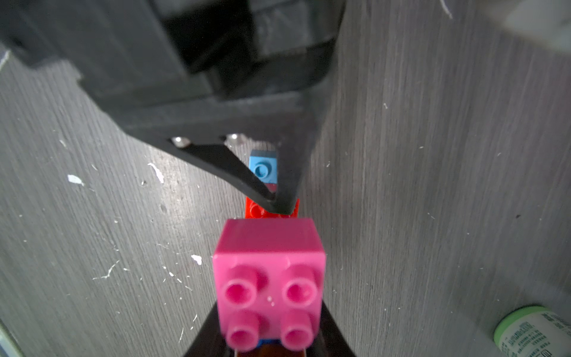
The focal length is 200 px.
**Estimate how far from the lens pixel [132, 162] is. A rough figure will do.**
About 14 cm

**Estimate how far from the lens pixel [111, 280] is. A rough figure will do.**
About 17 cm

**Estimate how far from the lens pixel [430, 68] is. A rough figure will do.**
About 13 cm

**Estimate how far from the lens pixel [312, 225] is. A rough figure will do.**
About 7 cm

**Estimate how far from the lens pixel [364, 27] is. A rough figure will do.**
About 12 cm

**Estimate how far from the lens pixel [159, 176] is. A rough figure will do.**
About 15 cm

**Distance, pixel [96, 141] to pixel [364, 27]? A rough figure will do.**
About 19 cm

